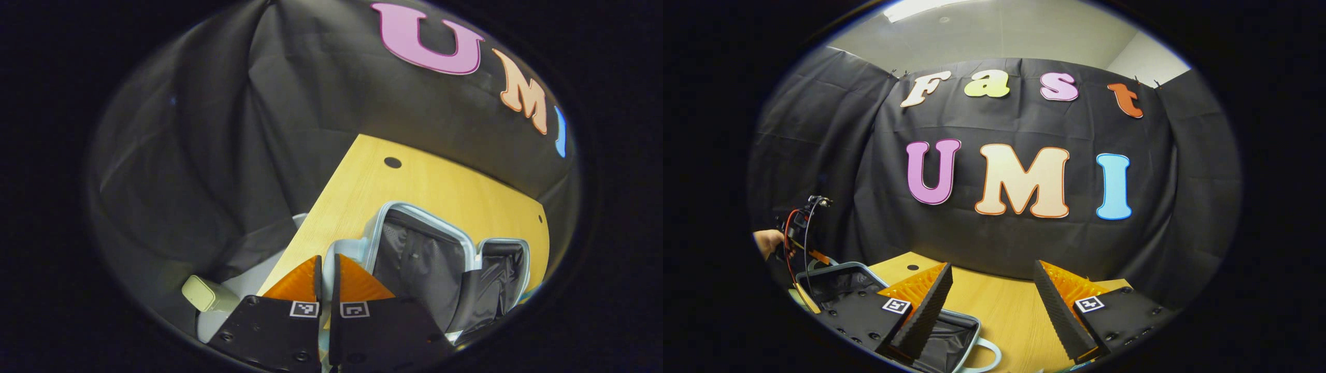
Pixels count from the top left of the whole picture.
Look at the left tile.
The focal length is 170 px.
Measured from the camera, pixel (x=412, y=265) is 219 mm away.
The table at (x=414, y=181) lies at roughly 393 mm from the camera.
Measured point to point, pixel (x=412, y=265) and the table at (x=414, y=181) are 253 mm apart.
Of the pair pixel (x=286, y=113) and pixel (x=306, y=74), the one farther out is pixel (x=286, y=113).
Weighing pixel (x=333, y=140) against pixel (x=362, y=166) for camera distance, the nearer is pixel (x=362, y=166).
